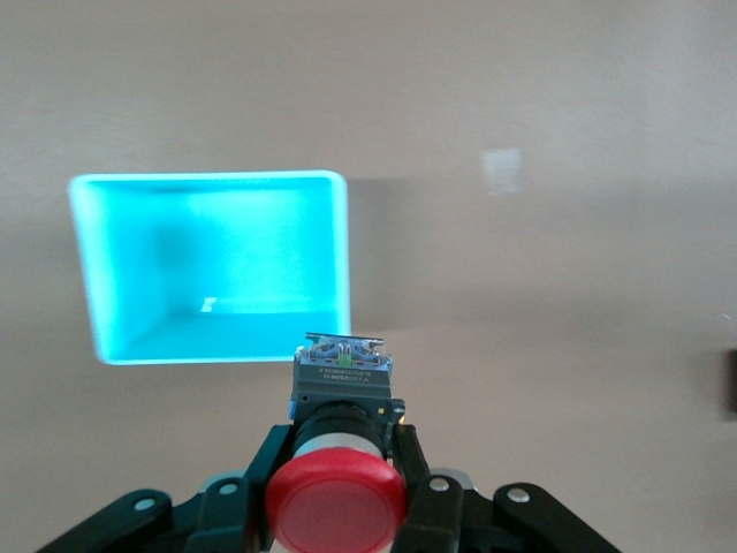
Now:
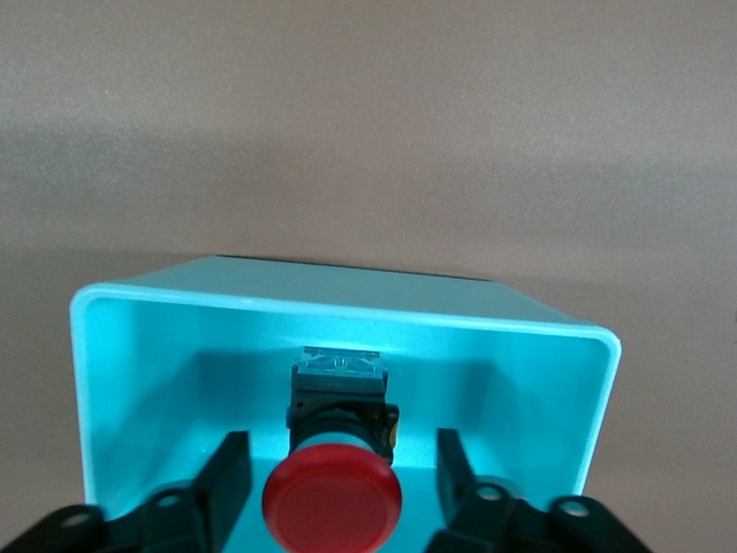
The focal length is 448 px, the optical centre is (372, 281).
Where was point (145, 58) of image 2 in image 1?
[107, 76]
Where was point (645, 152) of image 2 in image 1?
[403, 92]
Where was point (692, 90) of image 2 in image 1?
[422, 52]
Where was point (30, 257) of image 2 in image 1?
[55, 198]
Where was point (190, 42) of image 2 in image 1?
[131, 64]
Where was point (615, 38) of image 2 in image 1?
[368, 29]
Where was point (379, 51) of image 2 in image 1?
[235, 55]
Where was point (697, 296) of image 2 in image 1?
[461, 178]
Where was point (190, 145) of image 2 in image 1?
[138, 122]
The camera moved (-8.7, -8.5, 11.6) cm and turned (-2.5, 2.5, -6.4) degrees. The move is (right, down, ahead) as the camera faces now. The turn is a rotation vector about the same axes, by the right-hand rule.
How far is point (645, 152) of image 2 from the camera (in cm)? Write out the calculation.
In image 1: (403, 92)
Lens distortion: small
Corrected for the turn = (403, 92) rotated by (2.5, -2.5, 6.4) degrees = (406, 73)
Disparity in x = 406 - 645 = -239 px
Pixels from centre = 406 - 372 = 34 px
Depth = (focal length · move right - pixels from centre · move ahead) / disparity = (448 · (-8.7) - 34 · 11.6) / (-239) = (-3897.6 - 394.4) / (-239) = -4292 / (-239) = 18.0 cm
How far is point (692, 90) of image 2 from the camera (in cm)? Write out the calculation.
In image 1: (422, 52)
Lens distortion: small
Corrected for the turn = (422, 52) rotated by (2.5, -2.5, 6.4) degrees = (430, 34)
Disparity in x = 430 - 692 = -262 px
Pixels from centre = 430 - 372 = 58 px
Depth = (focal length · move right - pixels from centre · move ahead) / disparity = (448 · (-8.7) - 58 · 11.6) / (-262) = (-3897.6 - 672.8) / (-262) = -4570.4 / (-262) = 17.4 cm
